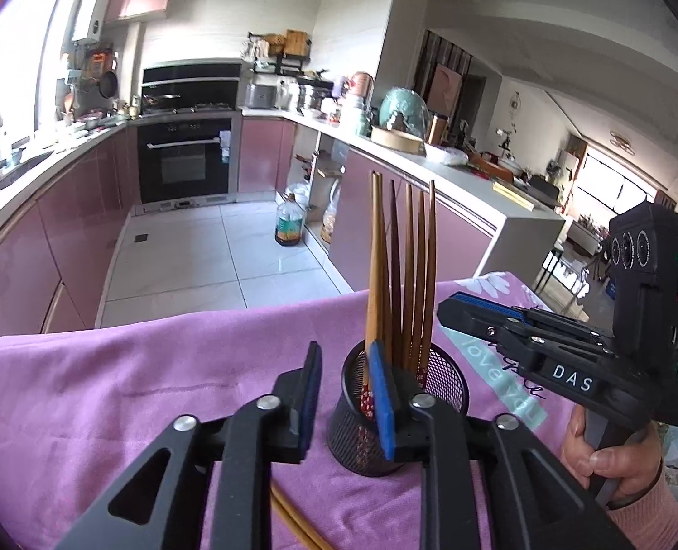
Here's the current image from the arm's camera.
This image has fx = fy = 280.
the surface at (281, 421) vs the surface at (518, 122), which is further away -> The surface at (518, 122)
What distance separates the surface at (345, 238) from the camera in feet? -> Approximately 4.4 feet
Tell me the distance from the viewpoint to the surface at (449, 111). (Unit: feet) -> Approximately 10.2 feet
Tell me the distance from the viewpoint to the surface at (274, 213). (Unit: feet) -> Approximately 7.0 feet
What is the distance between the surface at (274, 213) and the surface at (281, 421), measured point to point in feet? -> Approximately 7.1 feet
